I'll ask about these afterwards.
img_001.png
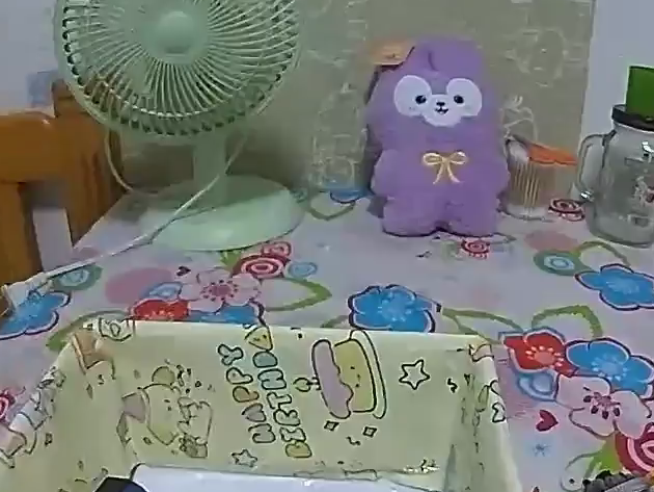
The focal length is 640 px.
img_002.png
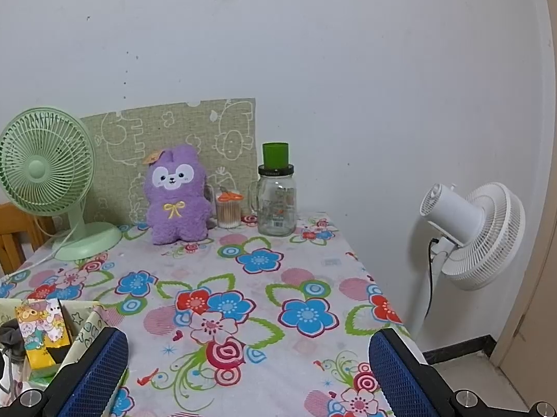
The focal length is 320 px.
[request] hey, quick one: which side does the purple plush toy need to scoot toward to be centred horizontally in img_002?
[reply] right
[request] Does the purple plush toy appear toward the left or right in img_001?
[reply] right
